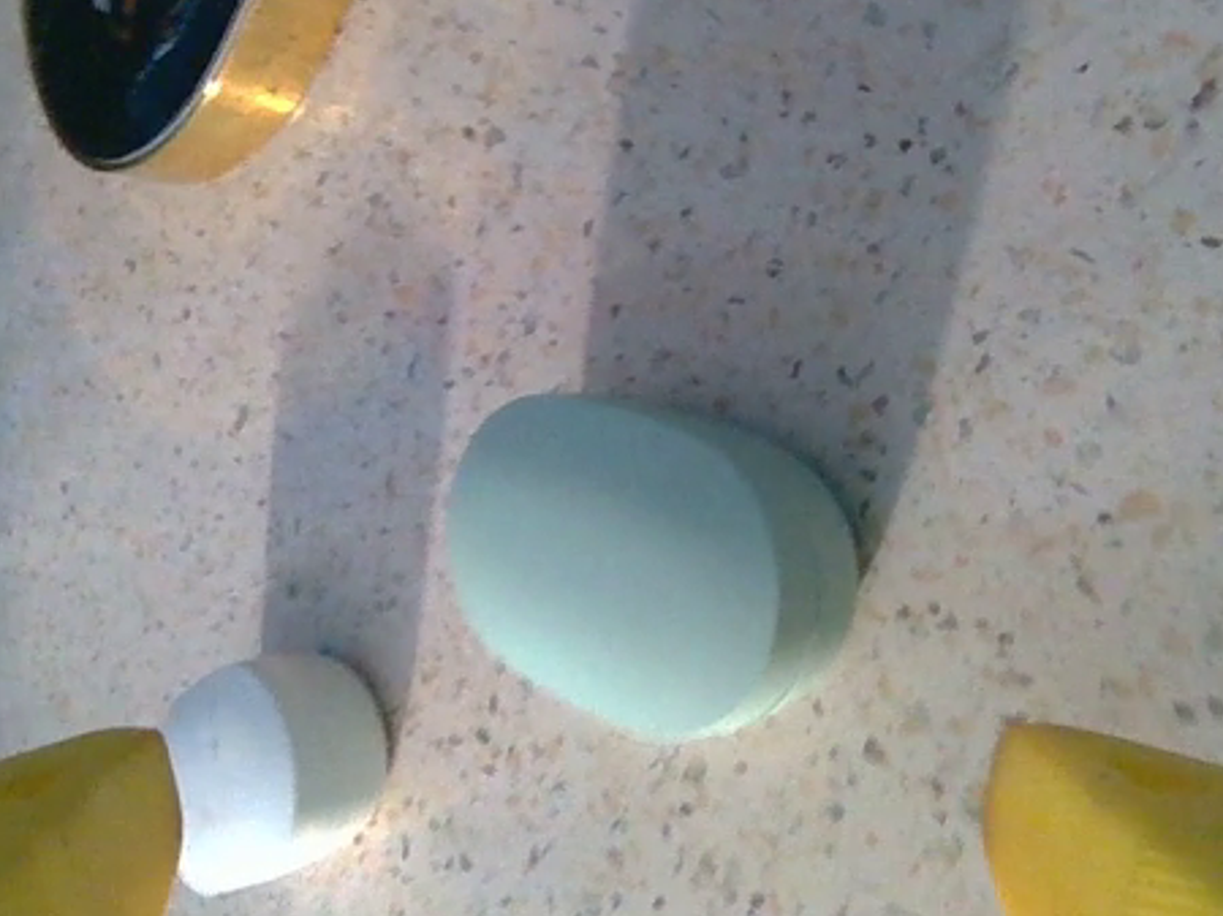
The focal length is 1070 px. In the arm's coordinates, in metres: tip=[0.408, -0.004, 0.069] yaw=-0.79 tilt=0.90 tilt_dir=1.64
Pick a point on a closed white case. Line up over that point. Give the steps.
Closed white case: pixel (275, 767)
Spot straight below the gripper: (901, 681)
Gap right in the picture ~ -0.109 m
Gap up in the picture ~ -0.026 m
Picture right, in the arm's axes = (cos(yaw), sin(yaw)) = (cos(-0.79), sin(-0.79)) = (0.704, -0.710)
Picture up, in the arm's axes = (-sin(yaw), cos(yaw)) = (0.710, 0.704)
Move = gap right * picture right + gap up * picture up = -0.109 * (0.704, -0.710) + (-0.026) * (0.710, 0.704) = (-0.095, 0.059) m
Target = tip + move = (0.408, -0.004) + (-0.095, 0.059) = (0.313, 0.055) m
Length of the move = sqrt((-0.095)**2 + 0.059**2) = 0.112 m
Already lined up (within 0.02 m)? 0.112 >= 0.02, so no
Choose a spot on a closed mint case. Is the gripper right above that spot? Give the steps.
Closed mint case: pixel (642, 564)
Spot straight below the gripper: (901, 681)
Gap right in the picture ~ -0.020 m
Gap up in the picture ~ 0.015 m
Picture right, in the arm's axes = (cos(yaw), sin(yaw)) = (cos(-0.79), sin(-0.79)) = (0.704, -0.710)
Picture up, in the arm's axes = (-sin(yaw), cos(yaw)) = (0.710, 0.704)
Move = gap right * picture right + gap up * picture up = -0.020 * (0.704, -0.710) + 0.015 * (0.710, 0.704) = (-0.003, 0.025) m
Target = tip + move = (0.408, -0.004) + (-0.003, 0.025) = (0.405, 0.021) m
Length of the move = sqrt((-0.003)**2 + 0.025**2) = 0.025 m
Lined up (within 0.02 m)? 0.025 >= 0.02, so no
